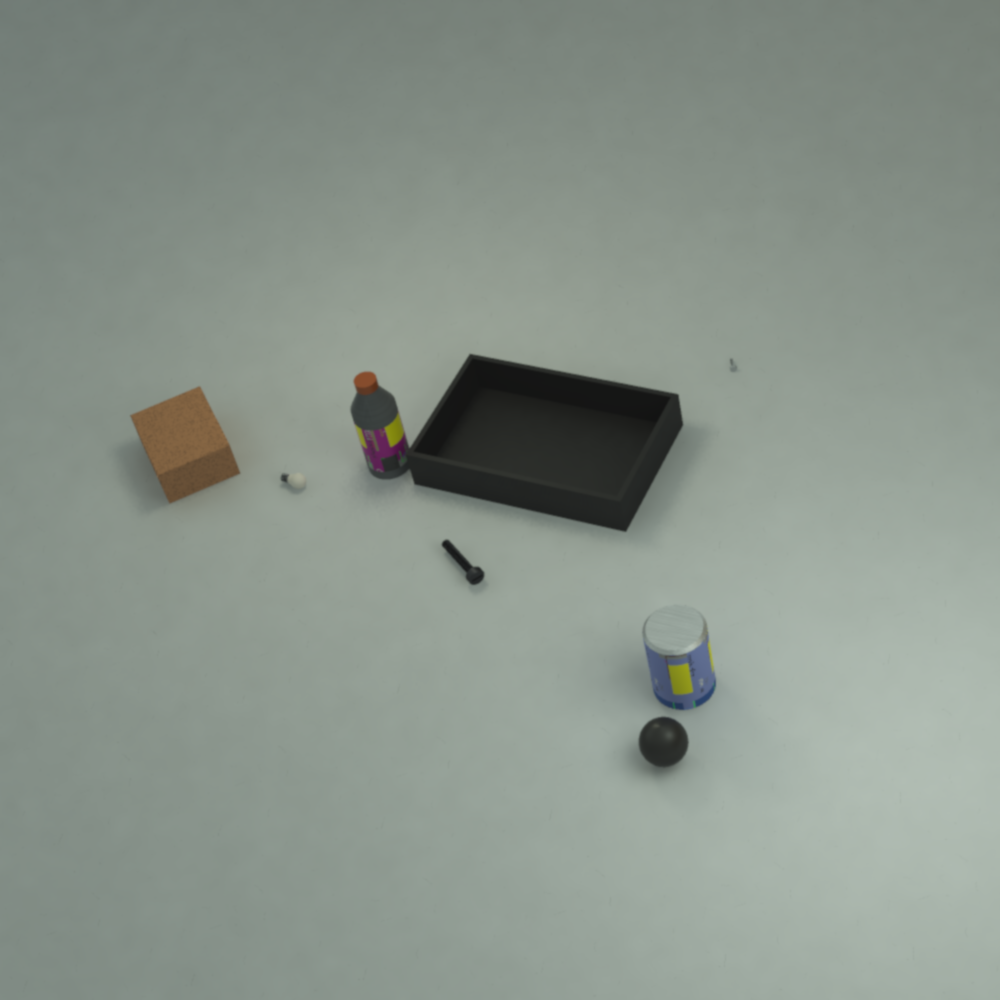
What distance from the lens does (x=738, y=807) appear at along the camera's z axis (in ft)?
7.622

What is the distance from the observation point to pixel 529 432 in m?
2.780

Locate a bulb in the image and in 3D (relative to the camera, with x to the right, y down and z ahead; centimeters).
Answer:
[294, 479], at (-27.2, -2.7, 277.4)

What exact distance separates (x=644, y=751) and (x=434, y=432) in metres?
0.606

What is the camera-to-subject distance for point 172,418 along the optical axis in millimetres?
2842

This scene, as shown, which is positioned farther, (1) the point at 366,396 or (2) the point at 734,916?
(1) the point at 366,396

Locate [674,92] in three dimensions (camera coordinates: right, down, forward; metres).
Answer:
(0.270, -0.630, 3.241)

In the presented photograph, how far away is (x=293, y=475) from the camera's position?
2779 millimetres

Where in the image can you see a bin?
(546, 441)

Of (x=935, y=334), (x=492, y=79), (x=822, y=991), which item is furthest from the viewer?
(x=492, y=79)

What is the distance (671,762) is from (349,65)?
1.552m

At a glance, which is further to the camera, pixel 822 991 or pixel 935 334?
pixel 935 334

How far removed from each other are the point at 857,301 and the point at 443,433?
59.2cm

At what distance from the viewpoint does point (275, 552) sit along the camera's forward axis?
271.5cm

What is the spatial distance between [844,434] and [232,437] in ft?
2.729

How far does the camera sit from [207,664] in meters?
2.604

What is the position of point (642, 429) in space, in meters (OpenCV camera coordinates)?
(0.187, -0.092, 2.748)

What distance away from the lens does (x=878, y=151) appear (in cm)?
305.8

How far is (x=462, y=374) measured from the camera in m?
2.802
